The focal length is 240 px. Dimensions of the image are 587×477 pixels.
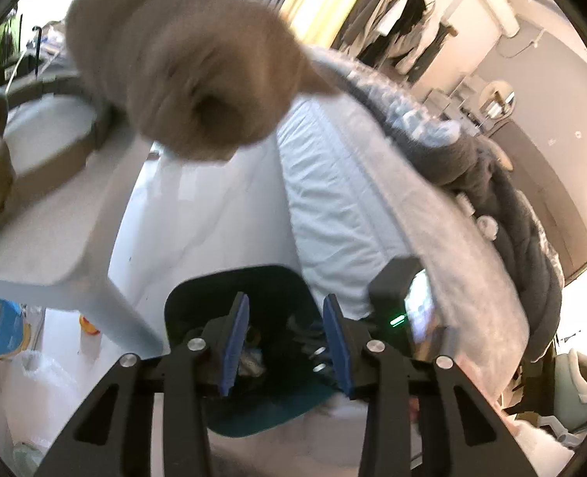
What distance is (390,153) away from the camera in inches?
15.99

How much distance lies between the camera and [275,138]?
105.5 centimetres

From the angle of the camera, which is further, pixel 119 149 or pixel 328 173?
pixel 328 173

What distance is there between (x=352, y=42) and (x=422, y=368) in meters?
1.898

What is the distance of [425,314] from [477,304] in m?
0.204

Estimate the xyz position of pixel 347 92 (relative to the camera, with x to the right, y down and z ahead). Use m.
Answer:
(0.144, -0.383, 0.534)

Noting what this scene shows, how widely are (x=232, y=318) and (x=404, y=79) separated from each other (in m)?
2.358

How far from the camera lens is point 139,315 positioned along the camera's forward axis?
279mm

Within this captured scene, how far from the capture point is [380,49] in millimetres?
1317

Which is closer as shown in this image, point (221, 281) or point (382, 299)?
point (382, 299)

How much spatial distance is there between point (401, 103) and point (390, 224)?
33.1cm

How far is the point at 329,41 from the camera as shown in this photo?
1354 millimetres

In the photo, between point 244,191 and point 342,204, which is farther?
point 244,191

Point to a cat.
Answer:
(187, 63)

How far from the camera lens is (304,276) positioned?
0.473 m

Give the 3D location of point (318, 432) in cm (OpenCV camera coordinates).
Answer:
(4.3, 31.2, 29.0)

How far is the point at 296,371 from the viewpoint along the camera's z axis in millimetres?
417

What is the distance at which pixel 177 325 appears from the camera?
0.268m
